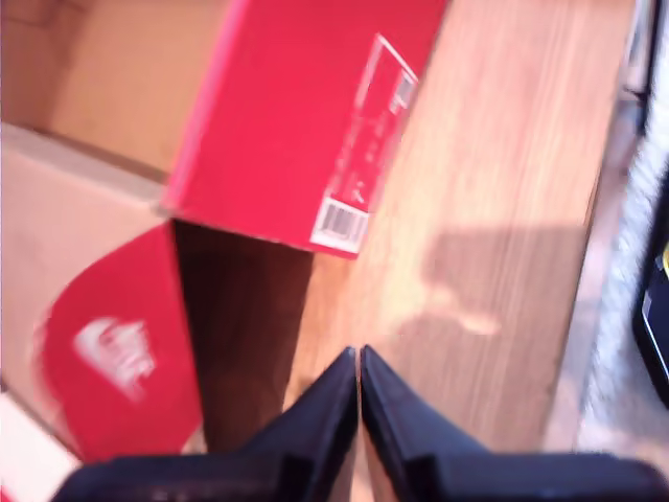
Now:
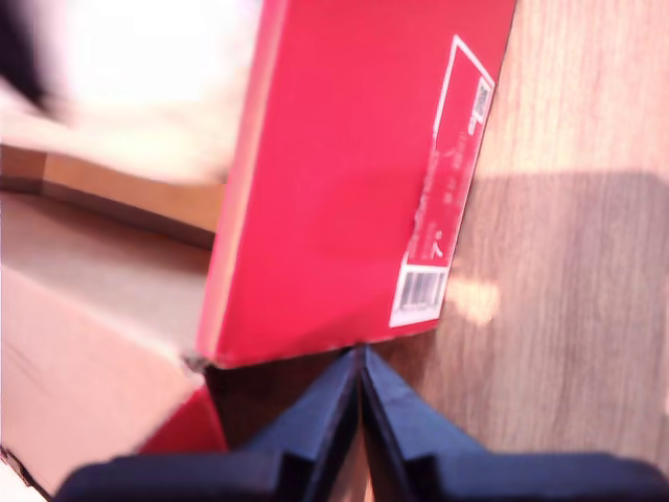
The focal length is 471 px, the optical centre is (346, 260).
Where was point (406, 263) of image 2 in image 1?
[328, 195]
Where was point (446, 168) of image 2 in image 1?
[369, 133]
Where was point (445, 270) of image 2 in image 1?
[365, 216]
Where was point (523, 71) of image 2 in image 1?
[434, 70]
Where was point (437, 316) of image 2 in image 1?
[356, 251]
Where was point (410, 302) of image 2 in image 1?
[330, 229]
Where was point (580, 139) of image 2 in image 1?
[466, 123]
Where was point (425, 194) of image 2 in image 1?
[349, 147]
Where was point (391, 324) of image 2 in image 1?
[312, 240]
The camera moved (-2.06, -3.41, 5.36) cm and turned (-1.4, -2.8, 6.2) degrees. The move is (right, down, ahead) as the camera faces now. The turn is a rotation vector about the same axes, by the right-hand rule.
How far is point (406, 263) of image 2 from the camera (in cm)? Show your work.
Match in image 1: (328, 195)
Lens distortion: small
Corrected for the turn = (328, 195) rotated by (1.4, 2.8, -6.2) degrees = (343, 184)
Shift in y = 184 - 263 = -79 px
Pixels from centre = 184 - 260 = -76 px
Depth = (focal length * move down - pixels from centre * move ahead) / shift = (471 * (-3.41) - (-76) * 5.36) / (-79) = (-1606.11 - (-407.36)) / (-79) = -1198.75 / (-79) = 15.2 cm
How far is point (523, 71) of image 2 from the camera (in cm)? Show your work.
Match in image 1: (434, 70)
Lens distortion: small
Corrected for the turn = (434, 70) rotated by (1.4, 2.8, -6.2) degrees = (437, 45)
Shift in x = 437 - 523 = -86 px
Pixels from centre = 437 - 346 = 91 px
Depth = (focal length * move right - pixels from centre * move ahead) / shift = (471 * (-2.06) - 91 * 5.36) / (-86) = (-970.26 - 487.76) / (-86) = -1458.02 / (-86) = 17.0 cm
